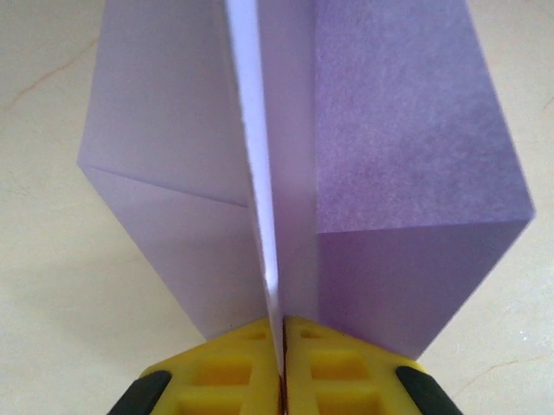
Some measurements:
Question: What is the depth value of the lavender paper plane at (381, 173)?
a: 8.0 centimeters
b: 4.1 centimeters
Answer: a

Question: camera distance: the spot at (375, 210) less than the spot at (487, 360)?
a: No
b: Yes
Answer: b

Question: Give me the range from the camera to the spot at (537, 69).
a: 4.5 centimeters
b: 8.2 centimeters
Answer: b

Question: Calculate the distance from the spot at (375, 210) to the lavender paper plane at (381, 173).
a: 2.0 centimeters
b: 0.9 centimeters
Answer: b

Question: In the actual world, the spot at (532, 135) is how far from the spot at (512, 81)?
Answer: 1.5 centimeters

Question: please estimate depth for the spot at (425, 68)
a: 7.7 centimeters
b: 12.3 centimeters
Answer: a

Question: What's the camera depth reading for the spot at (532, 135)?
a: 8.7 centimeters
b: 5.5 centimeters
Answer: a

